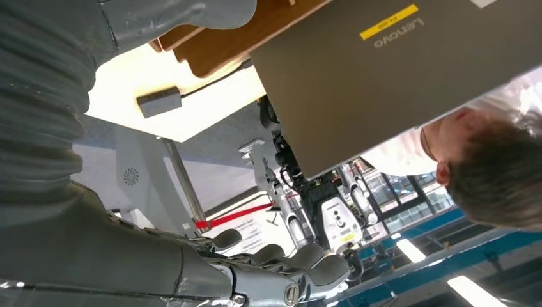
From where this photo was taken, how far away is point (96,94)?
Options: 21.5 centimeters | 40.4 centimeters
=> 40.4 centimeters
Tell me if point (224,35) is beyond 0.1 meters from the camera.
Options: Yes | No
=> Yes
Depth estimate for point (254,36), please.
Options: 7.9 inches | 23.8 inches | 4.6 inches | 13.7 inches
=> 7.9 inches
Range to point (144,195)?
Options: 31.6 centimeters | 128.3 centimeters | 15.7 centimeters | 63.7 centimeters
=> 128.3 centimeters
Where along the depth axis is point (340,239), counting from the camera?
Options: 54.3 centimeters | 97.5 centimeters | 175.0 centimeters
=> 175.0 centimeters
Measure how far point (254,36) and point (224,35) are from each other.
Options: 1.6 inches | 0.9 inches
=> 0.9 inches
